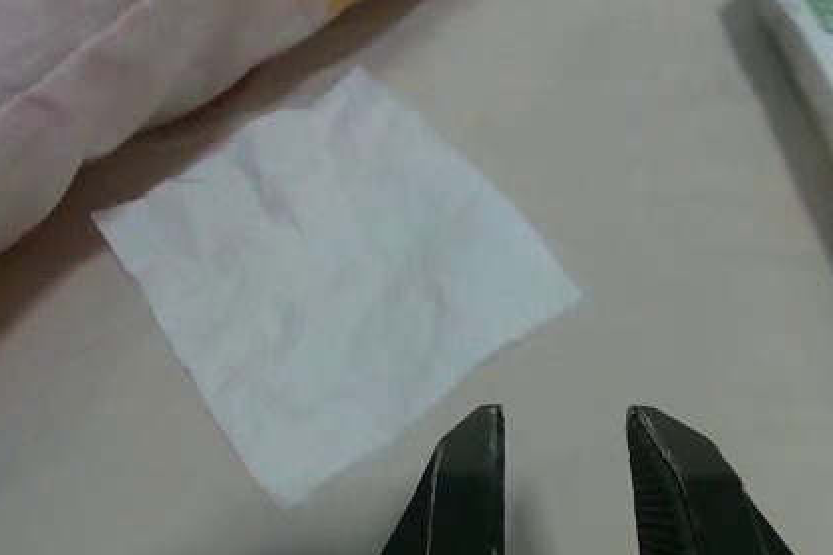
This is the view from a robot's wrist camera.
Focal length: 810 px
The white paper sheet seen at (333, 265) — how wide is it in reality?
A. 17.2 centimetres
B. 3.3 centimetres
C. 5.7 centimetres
D. 9.9 centimetres
=> D. 9.9 centimetres
Quick one: depth of the white paper sheet seen at (333, 265)?
A. 22.6 centimetres
B. 6.0 centimetres
C. 11.7 centimetres
D. 3.1 centimetres
=> A. 22.6 centimetres
